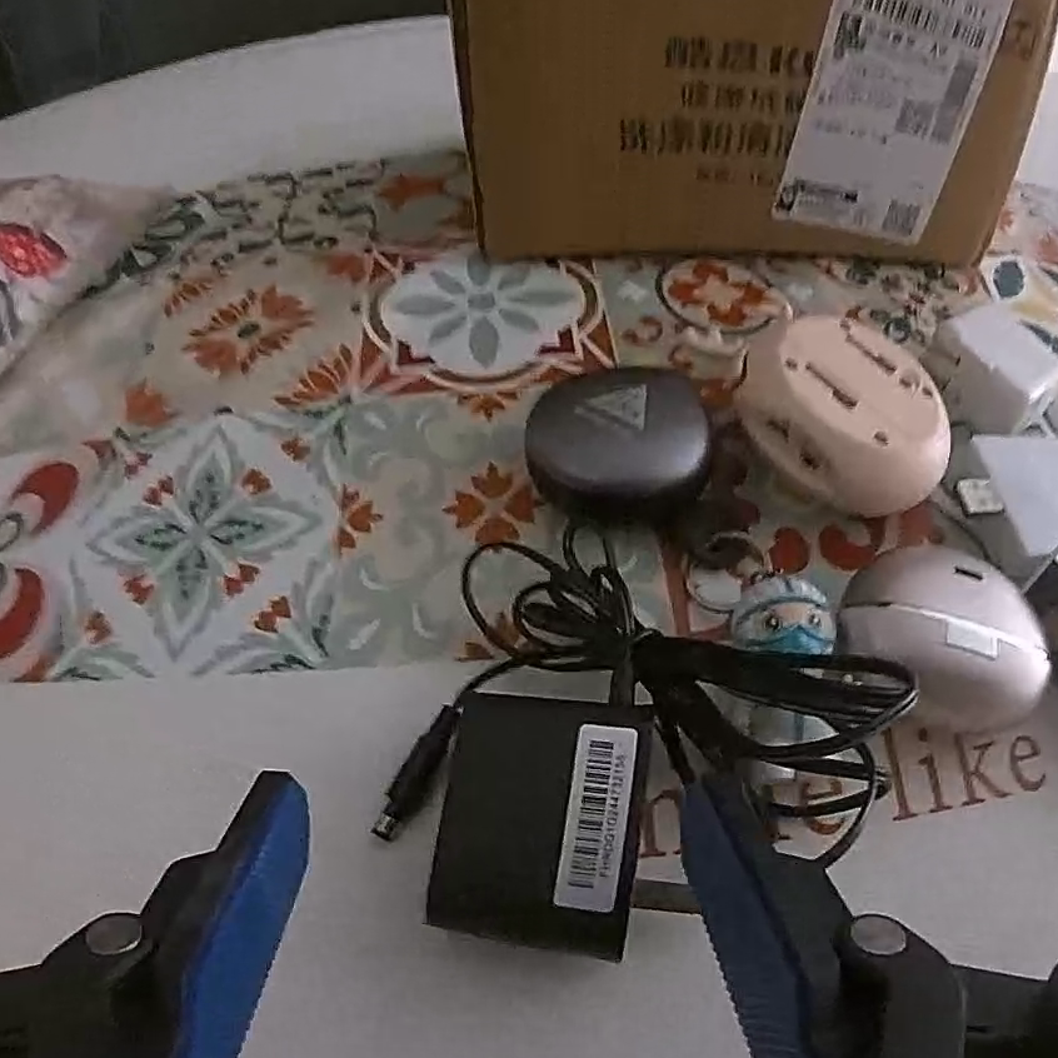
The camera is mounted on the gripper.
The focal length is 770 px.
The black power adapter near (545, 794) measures 40 mm across.
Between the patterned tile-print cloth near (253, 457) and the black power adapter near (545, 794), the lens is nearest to the black power adapter.
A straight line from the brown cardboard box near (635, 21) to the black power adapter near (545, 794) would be 238 mm long.
